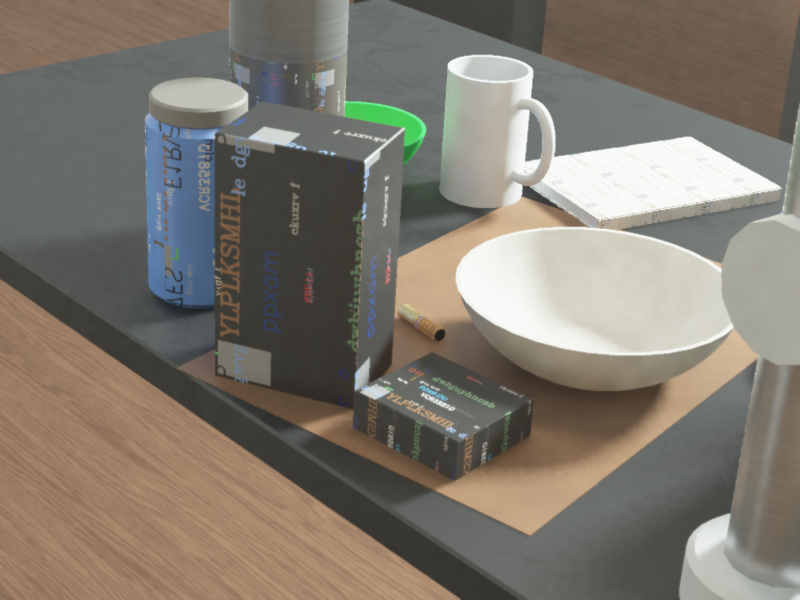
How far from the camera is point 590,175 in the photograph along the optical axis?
1.346 metres

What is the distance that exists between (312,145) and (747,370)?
0.351m

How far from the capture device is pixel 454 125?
128.2cm

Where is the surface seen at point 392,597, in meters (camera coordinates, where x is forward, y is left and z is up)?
(2.243, 0.011, -0.428)

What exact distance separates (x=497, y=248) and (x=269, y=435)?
23.6cm

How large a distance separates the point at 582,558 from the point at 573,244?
1.067ft

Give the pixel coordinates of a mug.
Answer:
(490, 132)

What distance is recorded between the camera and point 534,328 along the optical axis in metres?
1.099

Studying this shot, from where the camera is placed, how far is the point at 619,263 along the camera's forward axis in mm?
1131

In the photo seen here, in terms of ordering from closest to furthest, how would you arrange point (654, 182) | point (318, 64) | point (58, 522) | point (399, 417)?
point (399, 417), point (318, 64), point (654, 182), point (58, 522)

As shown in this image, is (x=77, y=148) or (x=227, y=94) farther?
(x=77, y=148)

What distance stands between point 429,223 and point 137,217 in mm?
235

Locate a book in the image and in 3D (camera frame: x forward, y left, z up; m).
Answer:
[650, 184], at (1.334, -0.214, 0.099)

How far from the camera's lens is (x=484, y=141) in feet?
4.180

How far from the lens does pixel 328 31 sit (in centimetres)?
112.8

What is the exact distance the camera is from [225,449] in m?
2.572

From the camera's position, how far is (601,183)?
1.331 metres

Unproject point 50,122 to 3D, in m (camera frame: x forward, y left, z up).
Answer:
(1.428, 0.320, 0.162)

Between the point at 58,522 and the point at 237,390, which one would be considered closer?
the point at 237,390
